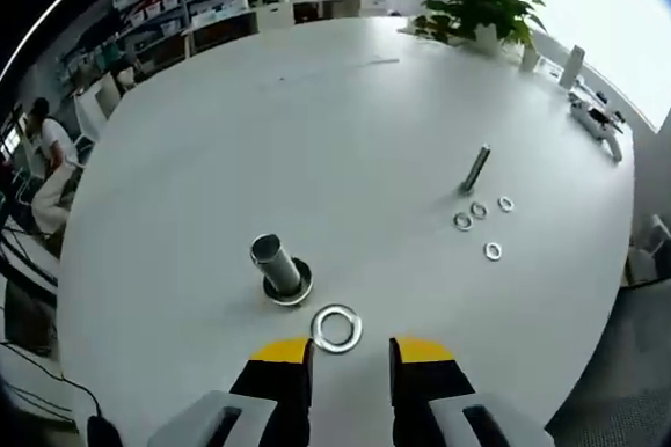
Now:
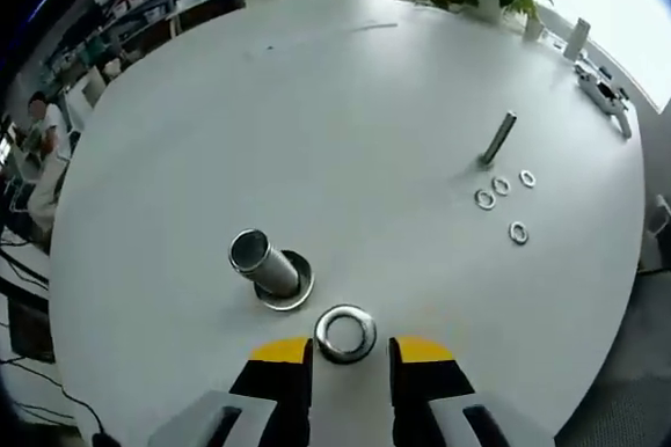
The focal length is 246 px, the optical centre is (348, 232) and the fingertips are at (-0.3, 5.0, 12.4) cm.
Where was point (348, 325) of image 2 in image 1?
[339, 321]
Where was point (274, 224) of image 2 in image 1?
[281, 230]
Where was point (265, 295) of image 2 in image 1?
[272, 292]
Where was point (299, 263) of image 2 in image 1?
[301, 267]
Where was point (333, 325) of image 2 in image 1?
[326, 321]
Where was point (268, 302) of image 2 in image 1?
[273, 298]
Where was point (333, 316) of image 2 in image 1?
[327, 313]
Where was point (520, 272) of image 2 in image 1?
[493, 286]
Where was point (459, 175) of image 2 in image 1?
[442, 200]
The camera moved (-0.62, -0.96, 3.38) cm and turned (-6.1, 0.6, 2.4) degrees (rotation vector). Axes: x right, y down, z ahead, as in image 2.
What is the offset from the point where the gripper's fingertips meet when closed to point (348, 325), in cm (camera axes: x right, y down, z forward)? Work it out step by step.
In image 1: (339, 321)
Lens distortion: small
Without the rotation = (339, 321) rotated by (6.1, -0.6, -2.4) degrees = (340, 293)
Parallax in y = 293 − 325 = -32 px
Pixels from centre = 293 − 232 = 61 px
Depth = (focal length × move down − pixels from centre × move ahead) ÷ parallax = (246 × (-0.96) − 61 × 3.38) ÷ (-32) = (-236.16 − 206.18) ÷ (-32) = -442.34 ÷ (-32) = 13.8 cm
Right of the camera ≈ 0.0 cm
Down from the camera ≈ 5.5 cm
Offset = (right, down, depth) − fingertips = (0.0, 5.5, 13.8) − (-0.3, 5.0, 12.4) = (0.3, 0.5, 1.4) cm
Would the fingertips close on that exact spot? maybe
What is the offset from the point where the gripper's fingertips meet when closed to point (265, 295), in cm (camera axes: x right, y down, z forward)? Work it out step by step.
In image 1: (272, 292)
Lens distortion: small
Without the rotation = (272, 292) rotated by (6.1, -0.6, -2.4) degrees = (273, 268)
Parallax in y = 268 − 295 = -27 px
Pixels from centre = 268 − 232 = 36 px
Depth = (focal length × move down − pixels from centre × move ahead) ÷ parallax = (246 × (-0.96) − 36 × 3.38) ÷ (-27) = (-236.16 − 121.68) ÷ (-27) = -357.84 ÷ (-27) = 13.3 cm
Right of the camera ≈ -4.8 cm
Down from the camera ≈ 3.7 cm
Offset = (right, down, depth) − fingertips = (-4.8, 3.7, 13.3) − (-0.3, 5.0, 12.4) = (-4.5, -1.3, 0.9) cm
Would the fingertips close on that exact spot? maybe
